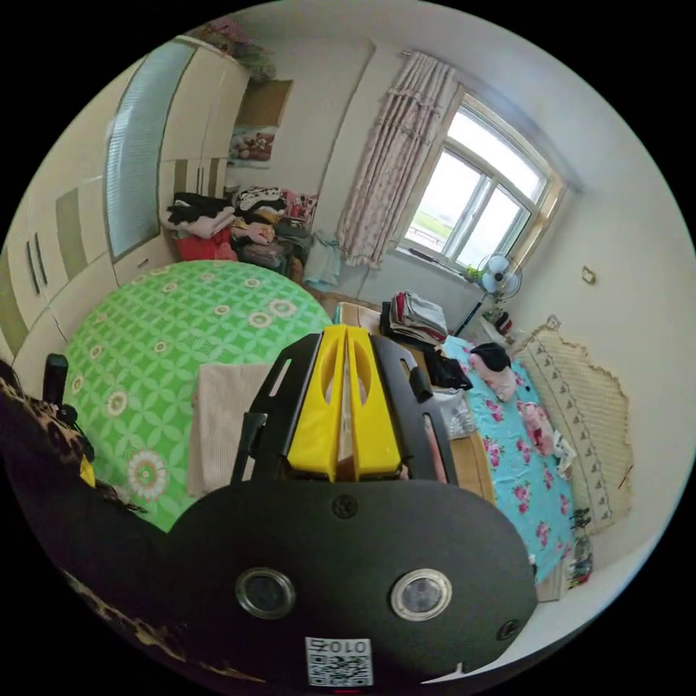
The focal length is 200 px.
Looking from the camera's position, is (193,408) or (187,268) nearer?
(193,408)

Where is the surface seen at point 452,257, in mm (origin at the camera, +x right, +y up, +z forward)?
(1364, 1318, 2323)

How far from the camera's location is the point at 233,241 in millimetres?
1548

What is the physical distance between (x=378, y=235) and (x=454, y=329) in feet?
5.997

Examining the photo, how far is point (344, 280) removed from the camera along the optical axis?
7.823 ft

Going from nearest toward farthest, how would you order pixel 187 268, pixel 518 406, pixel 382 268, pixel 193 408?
pixel 193 408 → pixel 187 268 → pixel 518 406 → pixel 382 268

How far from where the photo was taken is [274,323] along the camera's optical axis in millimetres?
775

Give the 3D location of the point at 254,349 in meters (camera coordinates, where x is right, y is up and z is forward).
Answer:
(-0.331, 0.023, 0.667)

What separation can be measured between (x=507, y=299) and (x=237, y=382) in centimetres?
337.5

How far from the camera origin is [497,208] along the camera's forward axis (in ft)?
5.649

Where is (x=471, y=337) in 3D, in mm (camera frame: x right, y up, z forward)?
(1829, 282, 2725)

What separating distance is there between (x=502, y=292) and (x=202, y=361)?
333.6 centimetres

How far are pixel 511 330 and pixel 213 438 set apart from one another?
3.546m

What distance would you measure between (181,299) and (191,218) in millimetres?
852

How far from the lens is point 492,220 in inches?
73.34

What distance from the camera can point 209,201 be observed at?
1078mm

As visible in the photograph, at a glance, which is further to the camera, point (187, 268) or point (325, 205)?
point (325, 205)

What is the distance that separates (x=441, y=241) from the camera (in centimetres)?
223.6

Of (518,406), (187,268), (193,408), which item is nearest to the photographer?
(193,408)

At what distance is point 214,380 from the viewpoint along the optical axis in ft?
1.741

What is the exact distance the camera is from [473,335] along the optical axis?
8.823ft

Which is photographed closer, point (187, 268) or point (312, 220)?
point (187, 268)

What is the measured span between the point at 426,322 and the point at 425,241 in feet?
5.163
